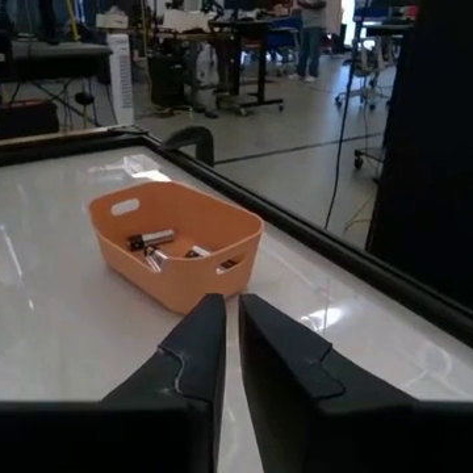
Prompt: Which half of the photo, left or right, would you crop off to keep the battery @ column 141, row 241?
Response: right

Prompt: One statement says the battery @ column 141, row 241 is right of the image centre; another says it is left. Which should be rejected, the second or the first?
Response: the first

